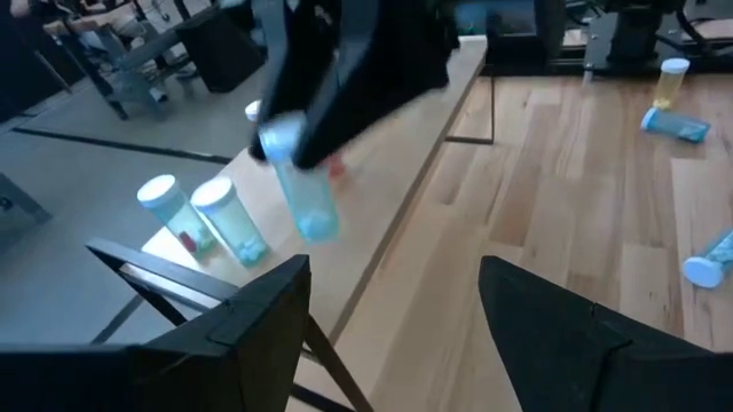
If a sonar at the camera pinged, whose echo would come back last, the pale blue bottle seen at <306, 187> or the white cap seen at <701, 269>?
the white cap
Suppose the gripper grabbed at its current spot and missed the white cap seen at <701, 269>; from the camera's view, was the white cap seen at <701, 269> to the right or left of the miss?
right
If the camera focused exactly on the white cap seen at <701, 269>, would the pale blue bottle seen at <306, 187> be blurred because it lies behind the focus or in front of the focus?
in front of the focus
An arm moving in from the image's left side grabs the first object it reaches horizontally. Which is it, the pale blue bottle seen at <306, 187> or the white cap seen at <701, 269>?
the pale blue bottle
If the items were listed from top to bottom as they appear in the image, would the white cap seen at <701, 269> come before the pale blue bottle seen at <306, 187>?
no
